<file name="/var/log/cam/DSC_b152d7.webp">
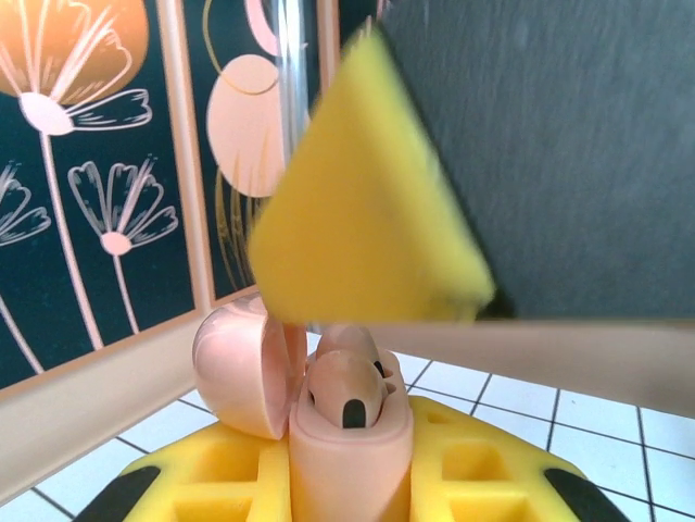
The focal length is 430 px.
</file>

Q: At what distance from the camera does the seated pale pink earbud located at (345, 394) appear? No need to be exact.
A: ~7cm.
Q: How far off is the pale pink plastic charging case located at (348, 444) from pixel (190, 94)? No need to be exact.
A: ~70cm.
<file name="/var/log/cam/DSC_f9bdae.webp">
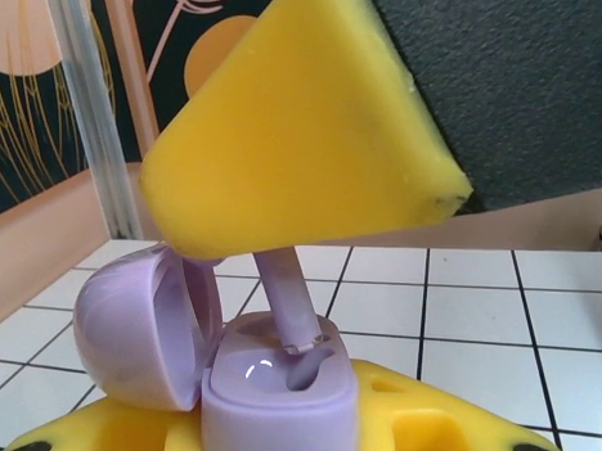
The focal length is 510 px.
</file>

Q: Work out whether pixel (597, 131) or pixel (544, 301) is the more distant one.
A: Pixel (544, 301).
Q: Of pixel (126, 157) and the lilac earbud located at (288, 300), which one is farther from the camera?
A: Pixel (126, 157).
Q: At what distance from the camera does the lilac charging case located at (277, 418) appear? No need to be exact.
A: ~6cm.
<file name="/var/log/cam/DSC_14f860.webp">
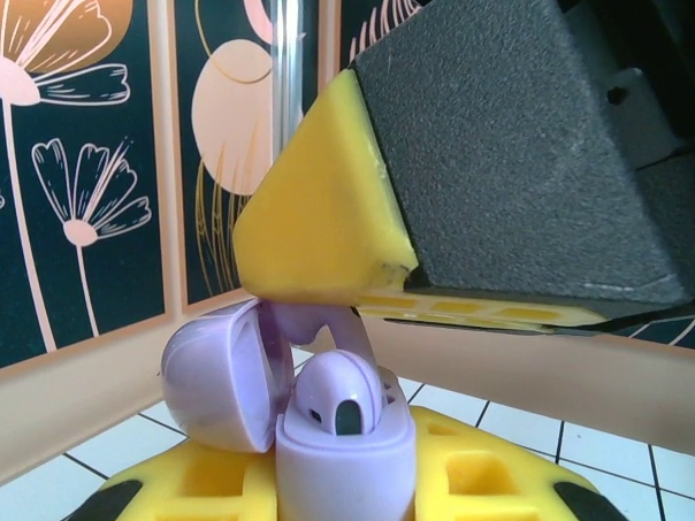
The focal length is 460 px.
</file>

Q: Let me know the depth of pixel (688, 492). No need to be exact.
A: ~49cm.
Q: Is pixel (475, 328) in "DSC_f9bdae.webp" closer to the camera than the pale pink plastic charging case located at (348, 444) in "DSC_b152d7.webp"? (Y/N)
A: N.
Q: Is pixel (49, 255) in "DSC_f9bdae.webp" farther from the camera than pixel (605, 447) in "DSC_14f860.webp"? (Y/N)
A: Y.
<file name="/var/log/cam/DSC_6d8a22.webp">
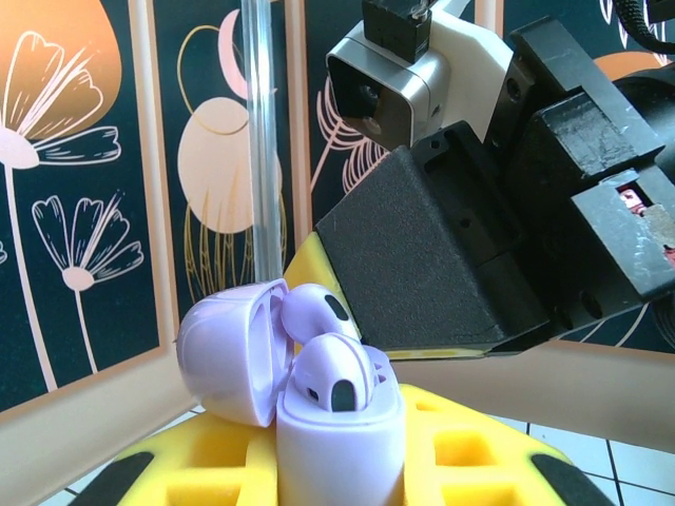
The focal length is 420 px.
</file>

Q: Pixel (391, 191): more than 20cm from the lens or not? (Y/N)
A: N.
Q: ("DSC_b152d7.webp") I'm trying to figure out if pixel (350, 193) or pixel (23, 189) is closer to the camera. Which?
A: Pixel (350, 193).
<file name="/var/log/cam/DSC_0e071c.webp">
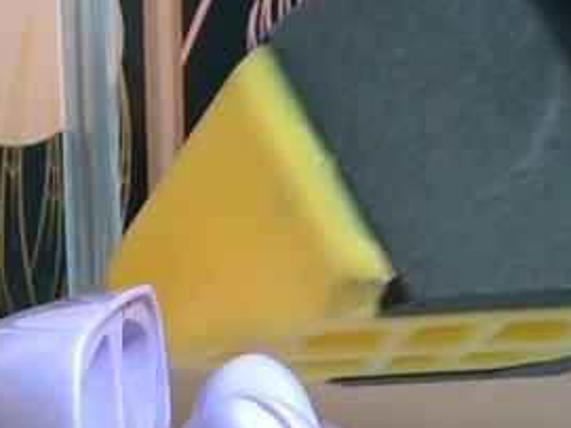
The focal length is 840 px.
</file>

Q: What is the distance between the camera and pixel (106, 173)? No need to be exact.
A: ~85cm.
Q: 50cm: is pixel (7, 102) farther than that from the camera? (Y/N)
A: Y.
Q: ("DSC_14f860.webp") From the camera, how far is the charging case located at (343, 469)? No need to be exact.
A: ~6cm.
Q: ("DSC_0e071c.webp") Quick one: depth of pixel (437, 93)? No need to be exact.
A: ~10cm.
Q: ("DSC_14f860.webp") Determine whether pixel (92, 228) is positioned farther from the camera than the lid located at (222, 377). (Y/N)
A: Y.
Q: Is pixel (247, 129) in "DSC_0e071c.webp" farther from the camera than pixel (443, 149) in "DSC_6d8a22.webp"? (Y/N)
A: N.
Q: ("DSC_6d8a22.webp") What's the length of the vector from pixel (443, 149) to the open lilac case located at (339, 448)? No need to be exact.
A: ~9cm.
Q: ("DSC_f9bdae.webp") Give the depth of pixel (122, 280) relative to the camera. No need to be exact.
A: ~6cm.
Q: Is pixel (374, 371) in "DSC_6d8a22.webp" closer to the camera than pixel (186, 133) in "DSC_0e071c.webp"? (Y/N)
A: Y.
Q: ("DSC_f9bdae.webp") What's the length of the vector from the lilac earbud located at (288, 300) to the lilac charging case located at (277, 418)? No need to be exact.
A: ~2cm.
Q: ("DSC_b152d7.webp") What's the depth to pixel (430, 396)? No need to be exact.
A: ~64cm.
